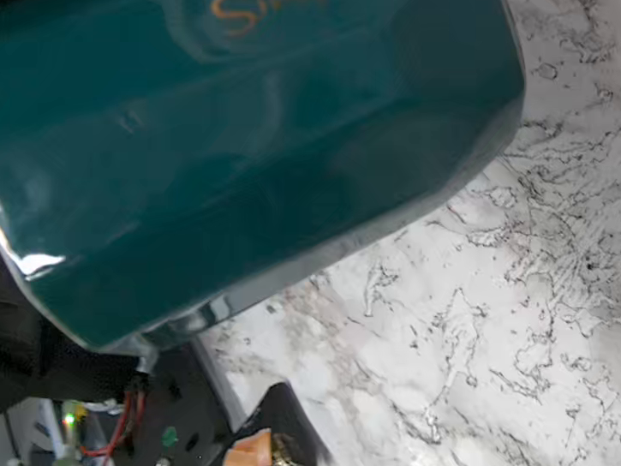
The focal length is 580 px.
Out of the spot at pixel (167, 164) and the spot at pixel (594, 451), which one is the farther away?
spot at pixel (594, 451)
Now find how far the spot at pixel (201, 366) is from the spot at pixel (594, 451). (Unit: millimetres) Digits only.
243
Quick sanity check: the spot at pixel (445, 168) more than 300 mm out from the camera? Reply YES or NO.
NO
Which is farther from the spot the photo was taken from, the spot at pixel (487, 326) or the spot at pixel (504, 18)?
spot at pixel (487, 326)
